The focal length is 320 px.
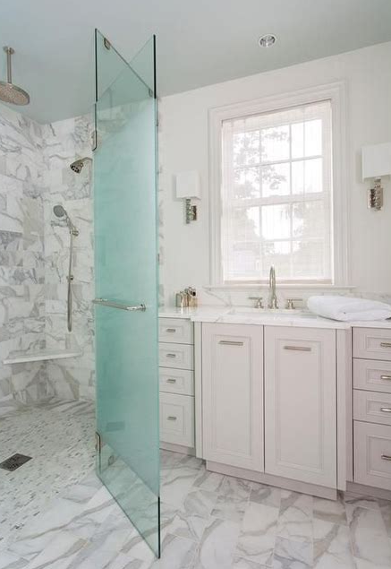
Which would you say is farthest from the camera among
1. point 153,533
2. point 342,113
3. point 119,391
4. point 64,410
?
point 64,410

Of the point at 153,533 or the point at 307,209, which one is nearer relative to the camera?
the point at 153,533

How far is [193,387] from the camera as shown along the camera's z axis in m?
2.03

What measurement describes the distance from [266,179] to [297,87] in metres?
0.66

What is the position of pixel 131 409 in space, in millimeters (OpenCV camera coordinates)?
(-316, 619, 1603)

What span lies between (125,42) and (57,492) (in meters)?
2.73

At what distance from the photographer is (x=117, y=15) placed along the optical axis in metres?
1.81

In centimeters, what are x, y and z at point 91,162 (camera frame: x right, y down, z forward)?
(-98, -115, 300)

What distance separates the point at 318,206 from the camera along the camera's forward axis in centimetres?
225

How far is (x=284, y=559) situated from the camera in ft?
4.38

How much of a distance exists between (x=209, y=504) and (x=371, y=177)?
2131mm

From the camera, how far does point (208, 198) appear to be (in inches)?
99.4

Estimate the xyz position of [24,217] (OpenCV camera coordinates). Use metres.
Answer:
(-1.61, -0.64, 3.01)

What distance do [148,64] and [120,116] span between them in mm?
339

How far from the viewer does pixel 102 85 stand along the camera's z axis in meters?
1.73

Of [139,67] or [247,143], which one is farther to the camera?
[247,143]

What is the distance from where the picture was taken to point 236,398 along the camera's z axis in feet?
6.06

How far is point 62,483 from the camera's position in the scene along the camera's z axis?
1.85 meters

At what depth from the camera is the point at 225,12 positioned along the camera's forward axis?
178 centimetres

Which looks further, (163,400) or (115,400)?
(163,400)

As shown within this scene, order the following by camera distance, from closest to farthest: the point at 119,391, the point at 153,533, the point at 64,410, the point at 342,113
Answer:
1. the point at 153,533
2. the point at 119,391
3. the point at 342,113
4. the point at 64,410

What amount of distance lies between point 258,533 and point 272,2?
106 inches

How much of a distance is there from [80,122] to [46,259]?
1382mm
